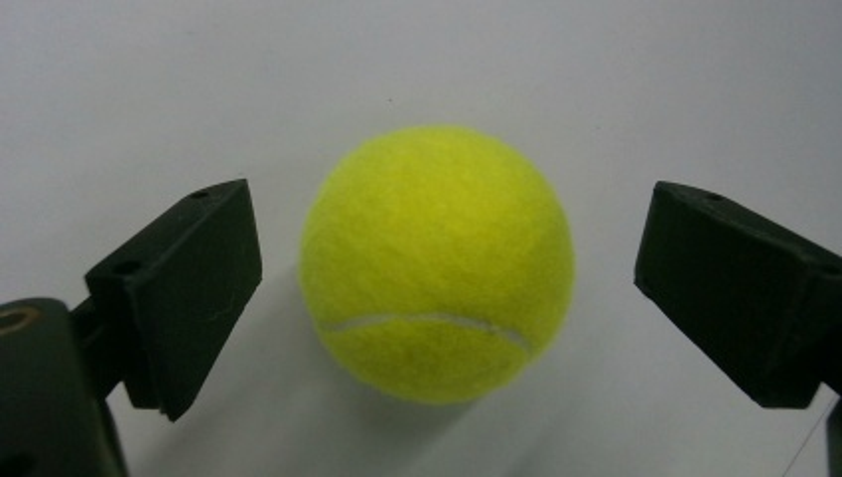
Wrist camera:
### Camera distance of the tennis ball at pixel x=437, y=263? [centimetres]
Approximately 7.7 cm.

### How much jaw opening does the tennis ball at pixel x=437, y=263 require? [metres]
Best guess: 0.059 m.

